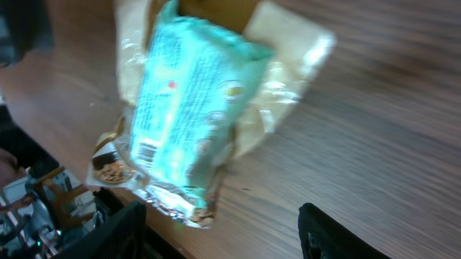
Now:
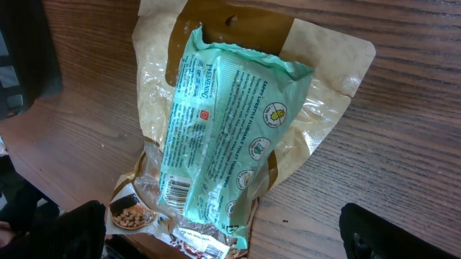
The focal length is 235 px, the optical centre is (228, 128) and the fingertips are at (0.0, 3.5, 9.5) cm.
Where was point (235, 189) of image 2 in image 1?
[193, 155]
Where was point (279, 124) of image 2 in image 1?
[235, 100]
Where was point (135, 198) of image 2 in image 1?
[116, 156]
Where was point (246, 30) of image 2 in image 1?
[217, 6]
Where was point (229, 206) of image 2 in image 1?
[186, 168]
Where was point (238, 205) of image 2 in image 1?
[196, 169]
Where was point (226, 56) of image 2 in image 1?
[193, 31]
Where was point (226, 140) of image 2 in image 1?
[189, 110]
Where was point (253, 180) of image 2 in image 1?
[214, 148]
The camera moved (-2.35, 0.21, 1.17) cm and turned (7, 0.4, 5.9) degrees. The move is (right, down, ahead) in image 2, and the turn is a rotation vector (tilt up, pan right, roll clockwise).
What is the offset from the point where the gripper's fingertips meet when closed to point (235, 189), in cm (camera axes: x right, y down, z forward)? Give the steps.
In image 1: (193, 155)
Lens distortion: small
With the camera's turn undone = (193, 155) rotated by (-7, -0.4, -5.9) degrees = (195, 188)
Shift in x = 195 - 235 = -40 px
Pixels from centre = 195 - 228 = -33 px
Depth = (focal length * move right - pixels from centre * move ahead) / shift = (235 * (-2.35) - (-33) * 1.17) / (-40) = (-552.25 - (-38.61)) / (-40) = -513.64 / (-40) = 12.8 cm
Right of the camera = (x - centre x) * depth / focal length = (235 - 228) * 12.8 / 235 = 0.4 cm
Down from the camera = (y - centre y) * depth / focal length = (189 - 128) * 12.8 / 235 = 3.3 cm
From the fingertips = (right, down, depth) - fingertips = (0.4, 3.3, 12.8) - (0.0, 3.5, 9.5) = (0.4, -0.2, 3.3) cm
Would the fingertips close on that exact spot? no
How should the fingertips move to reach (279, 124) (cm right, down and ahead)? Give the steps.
In image 1: (235, 100)
Lens distortion: small
With the camera's turn undone = (235, 100) rotated by (-7, -0.4, -5.9) degrees = (232, 128)
Shift in x = 232 - 279 = -47 px
Pixels from centre = 232 - 228 = 4 px
Depth = (focal length * move right - pixels from centre * move ahead) / shift = (235 * (-2.35) - 4 * 1.17) / (-47) = (-552.25 - 4.68) / (-47) = -556.93 / (-47) = 11.8 cm
Right of the camera = (x - centre x) * depth / focal length = (279 - 228) * 11.8 / 235 = 2.6 cm
Down from the camera = (y - centre y) * depth / focal length = (124 - 128) * 11.8 / 235 = -0.2 cm
From the fingertips = (right, down, depth) - fingertips = (2.6, -0.2, 11.8) - (0.0, 3.5, 9.5) = (2.6, -3.7, 2.3) cm
Would the fingertips close on that exact spot? no
